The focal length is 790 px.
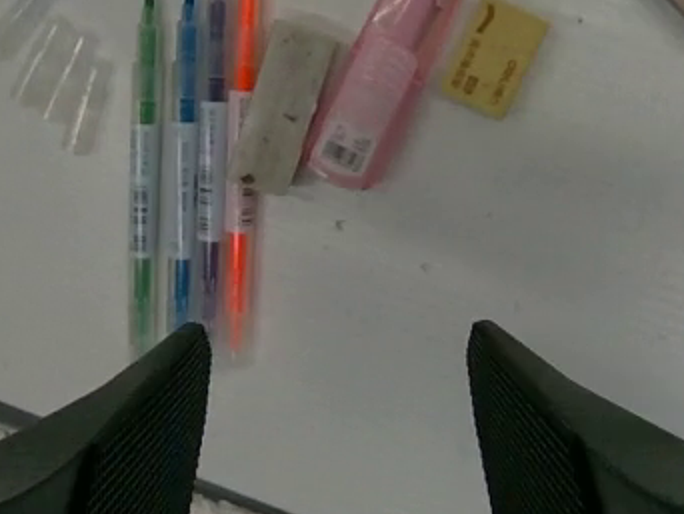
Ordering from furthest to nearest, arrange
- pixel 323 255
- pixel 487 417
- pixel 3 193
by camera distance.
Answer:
pixel 3 193, pixel 323 255, pixel 487 417

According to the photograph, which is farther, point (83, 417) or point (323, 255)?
point (323, 255)

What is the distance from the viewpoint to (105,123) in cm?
28.0

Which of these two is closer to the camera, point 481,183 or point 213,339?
point 481,183

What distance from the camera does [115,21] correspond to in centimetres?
27.0

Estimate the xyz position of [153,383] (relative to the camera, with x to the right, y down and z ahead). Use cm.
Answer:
(-2.7, 1.8, 11.2)

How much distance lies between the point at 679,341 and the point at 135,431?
20.3cm

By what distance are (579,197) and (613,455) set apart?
0.576ft

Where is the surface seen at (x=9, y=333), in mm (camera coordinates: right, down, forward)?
(-132, 30, 311)

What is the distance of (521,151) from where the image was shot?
249 millimetres

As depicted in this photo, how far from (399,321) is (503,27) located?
4.07 inches

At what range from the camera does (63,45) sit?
0.276 m

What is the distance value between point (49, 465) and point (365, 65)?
18.2cm

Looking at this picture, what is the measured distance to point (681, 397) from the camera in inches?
10.08

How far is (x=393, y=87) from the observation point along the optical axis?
24.1 centimetres

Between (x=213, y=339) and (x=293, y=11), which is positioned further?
(x=213, y=339)

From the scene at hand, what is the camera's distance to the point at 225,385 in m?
0.294

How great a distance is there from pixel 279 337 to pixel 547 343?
93 millimetres

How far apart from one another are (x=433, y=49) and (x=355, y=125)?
0.109ft

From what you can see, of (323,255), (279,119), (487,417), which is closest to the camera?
(487,417)

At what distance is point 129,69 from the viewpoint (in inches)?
10.74

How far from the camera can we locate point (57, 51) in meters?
0.278

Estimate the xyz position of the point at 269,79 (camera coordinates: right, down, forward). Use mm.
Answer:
(-23, -57, 249)
